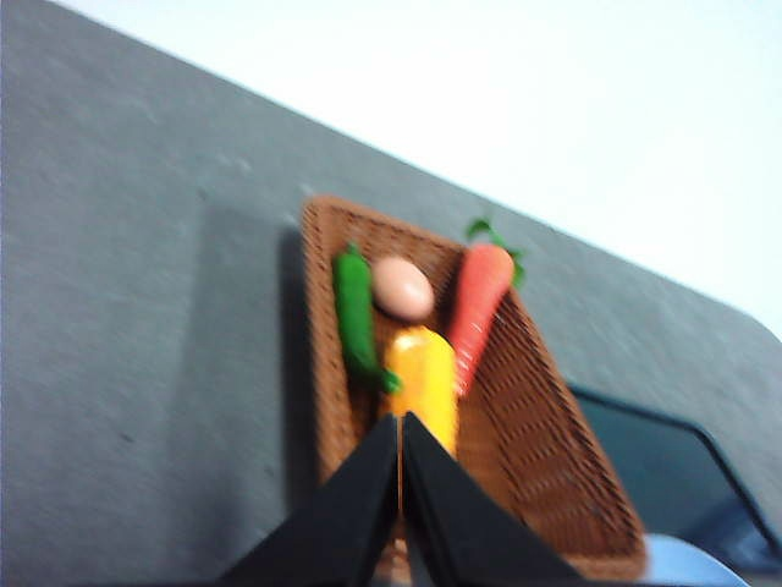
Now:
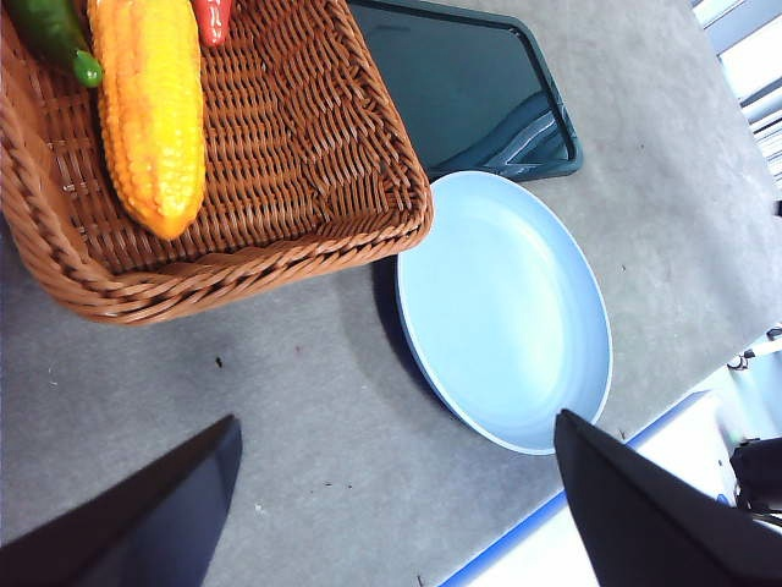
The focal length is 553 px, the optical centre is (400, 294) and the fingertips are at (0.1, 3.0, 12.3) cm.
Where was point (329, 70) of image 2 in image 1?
[548, 427]
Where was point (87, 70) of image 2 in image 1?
[394, 383]
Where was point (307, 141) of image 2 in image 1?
[521, 480]
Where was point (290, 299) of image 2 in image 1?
out of view
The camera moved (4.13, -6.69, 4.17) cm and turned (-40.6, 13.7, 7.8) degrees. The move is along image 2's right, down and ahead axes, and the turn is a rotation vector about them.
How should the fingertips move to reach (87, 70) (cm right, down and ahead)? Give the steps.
Match in image 1: (394, 383)
Lens distortion: small
Corrected for the turn = (394, 383) rotated by (40.6, -13.7, -7.8) degrees = (224, -38)
Shift in x = 224 − 87 = 137 px
Pixels from centre = 224 − 400 = -176 px
Depth = (focal length × move right − pixels from centre × move ahead) ÷ shift = (553 × 4.13 − (-176) × 4.17) ÷ 137 = (2283.89 − (-733.92)) ÷ 137 = 3017.81 ÷ 137 = 22.0 cm
Right of the camera = (x − centre x) × depth ÷ focal length = (87 − 400) × 22.0 ÷ 553 = -12.5 cm
Down from the camera = (y − centre y) × depth ÷ focal length = (70 − 294) × 22.0 ÷ 553 = -8.9 cm
From the fingertips = (right, down, depth) − fingertips = (-12.5, -8.9, 22.0) − (0.1, 3.0, 12.3) = (-12.6, -11.9, 9.7) cm
Would the fingertips close on that exact spot? no
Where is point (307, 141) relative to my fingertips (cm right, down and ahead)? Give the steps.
Match in image 1: (521, 480)
Lens distortion: small
Corrected for the turn = (521, 480) rotated by (40.6, -13.7, -7.8) degrees = (379, 61)
Shift in y = 61 − 141 = -80 px
Pixels from centre = 61 − 294 = -233 px
Depth = (focal length × move down − pixels from centre × move ahead) ÷ shift = (553 × (-6.69) − (-233) × 4.17) ÷ (-80) = (-3699.57 − (-971.61)) ÷ (-80) = -2727.96 ÷ (-80) = 34.1 cm
Right of the camera = (x − centre x) × depth ÷ focal length = (307 − 400) × 34.1 ÷ 553 = -5.7 cm
Down from the camera = (y − centre y) × depth ÷ focal length = (141 − 294) × 34.1 ÷ 553 = -9.4 cm
From the fingertips = (right, down, depth) − fingertips = (-5.7, -9.4, 34.1) − (0.1, 3.0, 12.3) = (-5.8, -12.4, 21.8) cm
Would the fingertips close on that exact spot? no
